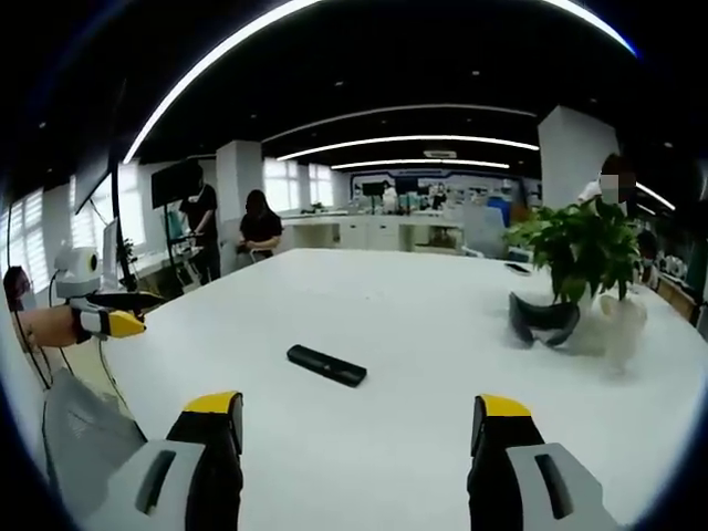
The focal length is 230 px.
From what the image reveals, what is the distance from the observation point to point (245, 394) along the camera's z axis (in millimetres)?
308

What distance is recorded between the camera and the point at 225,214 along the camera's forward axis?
3438 mm

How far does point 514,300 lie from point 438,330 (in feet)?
0.58

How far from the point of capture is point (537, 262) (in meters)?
0.44

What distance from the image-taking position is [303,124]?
3.22 m

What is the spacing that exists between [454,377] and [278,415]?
0.27 m

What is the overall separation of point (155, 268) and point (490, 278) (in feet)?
7.59

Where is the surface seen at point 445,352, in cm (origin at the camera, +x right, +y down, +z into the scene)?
(16.5, 12.7, 39.4)

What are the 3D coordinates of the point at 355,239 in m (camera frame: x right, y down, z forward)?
(0.006, -0.533, 2.828)

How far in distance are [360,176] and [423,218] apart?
321.4 cm

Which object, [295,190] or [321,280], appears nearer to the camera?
[321,280]

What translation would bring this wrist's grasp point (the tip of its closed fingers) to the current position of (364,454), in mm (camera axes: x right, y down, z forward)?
(0, 144, 92)

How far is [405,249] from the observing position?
294.8 cm

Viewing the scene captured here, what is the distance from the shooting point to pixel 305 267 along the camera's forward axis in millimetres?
972

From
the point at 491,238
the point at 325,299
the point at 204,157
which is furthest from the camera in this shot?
the point at 204,157

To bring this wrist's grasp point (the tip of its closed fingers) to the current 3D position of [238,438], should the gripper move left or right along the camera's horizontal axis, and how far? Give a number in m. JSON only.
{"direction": "left", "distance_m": 0.062}

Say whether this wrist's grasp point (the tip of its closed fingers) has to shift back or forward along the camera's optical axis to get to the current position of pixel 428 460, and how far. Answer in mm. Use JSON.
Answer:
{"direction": "forward", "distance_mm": 72}

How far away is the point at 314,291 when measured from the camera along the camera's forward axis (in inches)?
27.77

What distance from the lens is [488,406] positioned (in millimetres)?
82

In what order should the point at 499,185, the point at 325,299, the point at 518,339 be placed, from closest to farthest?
the point at 518,339 → the point at 325,299 → the point at 499,185

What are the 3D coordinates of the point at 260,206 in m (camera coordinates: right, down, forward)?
(-0.904, -0.734, 2.020)

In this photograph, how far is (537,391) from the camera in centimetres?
25.7

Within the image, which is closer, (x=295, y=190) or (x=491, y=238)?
(x=491, y=238)

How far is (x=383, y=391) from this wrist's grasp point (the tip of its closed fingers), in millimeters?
222

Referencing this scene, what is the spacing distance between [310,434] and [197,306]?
595mm

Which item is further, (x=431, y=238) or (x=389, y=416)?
(x=431, y=238)

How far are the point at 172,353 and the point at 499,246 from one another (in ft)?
6.56
